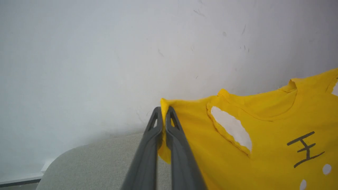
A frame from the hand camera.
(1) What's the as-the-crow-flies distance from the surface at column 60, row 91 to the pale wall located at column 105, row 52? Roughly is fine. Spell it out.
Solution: twenty-two centimetres
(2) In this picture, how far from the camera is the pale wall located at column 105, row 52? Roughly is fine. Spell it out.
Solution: thirty-eight centimetres
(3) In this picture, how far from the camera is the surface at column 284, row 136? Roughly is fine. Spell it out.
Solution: twenty-one centimetres
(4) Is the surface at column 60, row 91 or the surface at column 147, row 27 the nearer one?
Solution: the surface at column 147, row 27
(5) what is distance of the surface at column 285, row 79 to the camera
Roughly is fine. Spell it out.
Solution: fifty centimetres
